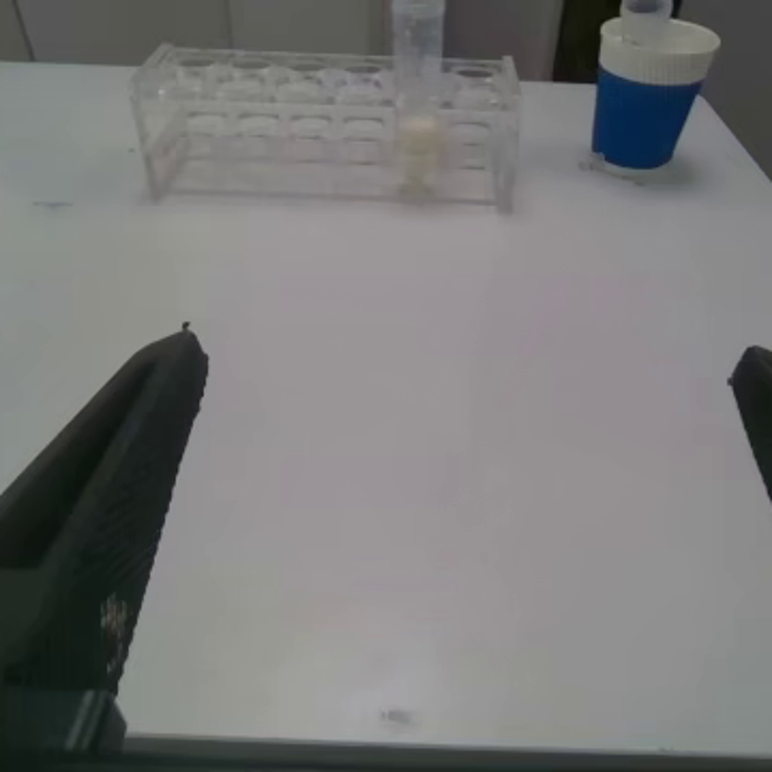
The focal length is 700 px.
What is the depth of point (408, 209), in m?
0.456
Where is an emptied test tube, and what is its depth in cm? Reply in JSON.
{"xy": [427, 35], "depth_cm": 40.9}
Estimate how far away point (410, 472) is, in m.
0.292
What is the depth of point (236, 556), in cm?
26.0
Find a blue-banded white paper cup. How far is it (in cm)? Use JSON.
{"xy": [652, 73], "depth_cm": 44.5}
